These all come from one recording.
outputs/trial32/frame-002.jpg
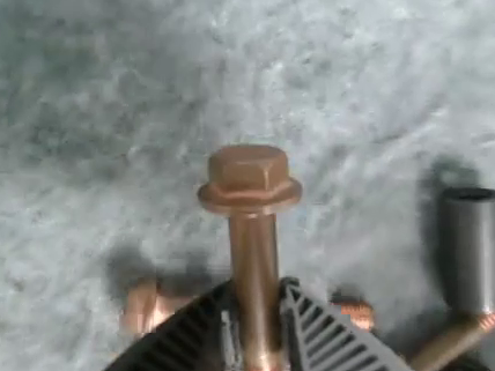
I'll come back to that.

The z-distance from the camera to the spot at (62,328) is 15 centimetres.
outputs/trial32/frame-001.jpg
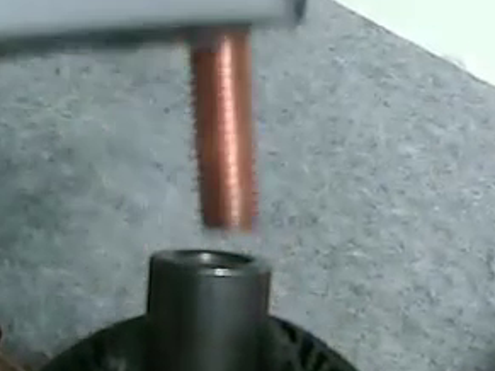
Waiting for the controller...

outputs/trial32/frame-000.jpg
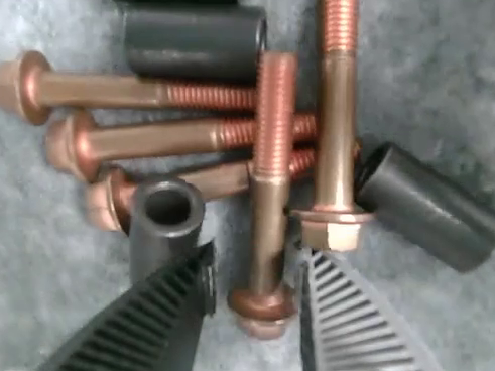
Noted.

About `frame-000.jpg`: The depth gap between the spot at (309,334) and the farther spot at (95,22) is 3 centimetres.
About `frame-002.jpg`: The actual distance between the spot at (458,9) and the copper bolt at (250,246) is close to 8 centimetres.
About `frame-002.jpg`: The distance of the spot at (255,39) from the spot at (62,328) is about 9 centimetres.
